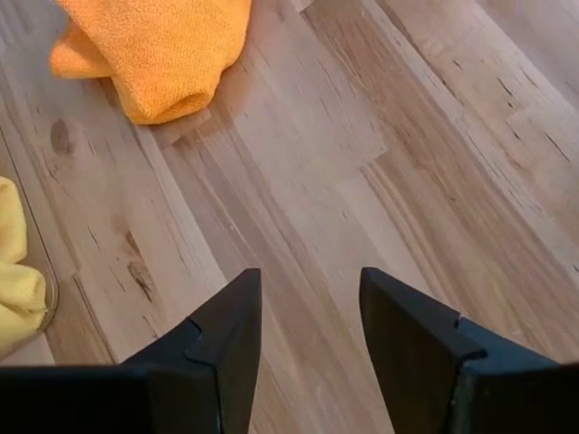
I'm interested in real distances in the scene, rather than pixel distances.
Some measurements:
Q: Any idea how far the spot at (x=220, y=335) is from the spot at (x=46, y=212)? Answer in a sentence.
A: The actual distance between the spot at (x=220, y=335) and the spot at (x=46, y=212) is close to 27.5 centimeters.
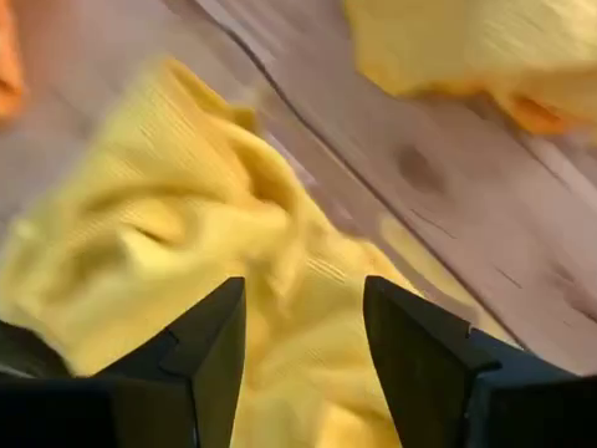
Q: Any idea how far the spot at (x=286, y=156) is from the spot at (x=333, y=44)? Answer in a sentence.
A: The actual distance between the spot at (x=286, y=156) and the spot at (x=333, y=44) is close to 7.3 centimeters.
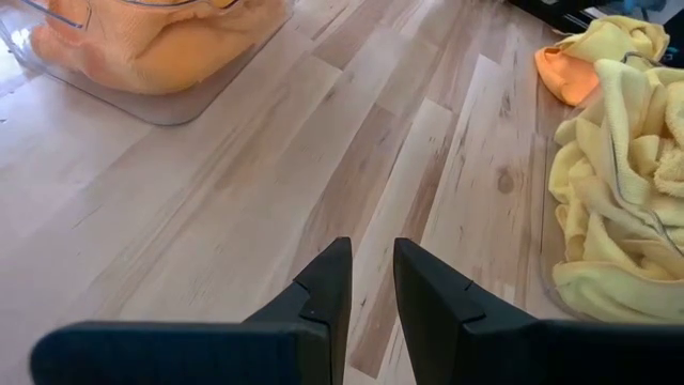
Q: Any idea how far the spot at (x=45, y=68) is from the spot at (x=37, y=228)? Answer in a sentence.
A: The actual distance between the spot at (x=45, y=68) and the spot at (x=37, y=228) is close to 13.3 centimeters.
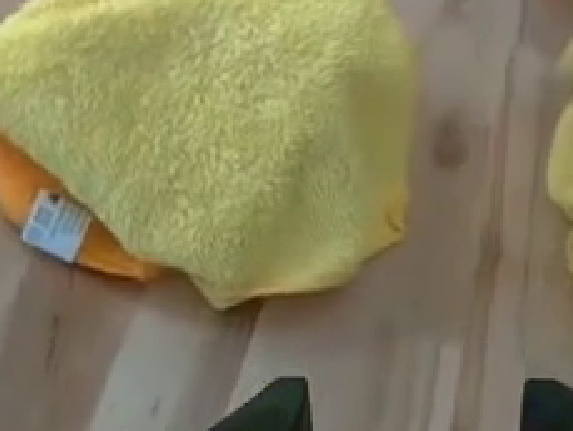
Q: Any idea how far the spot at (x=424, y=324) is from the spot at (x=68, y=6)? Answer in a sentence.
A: The actual distance between the spot at (x=424, y=324) and the spot at (x=68, y=6) is close to 19.0 centimeters.
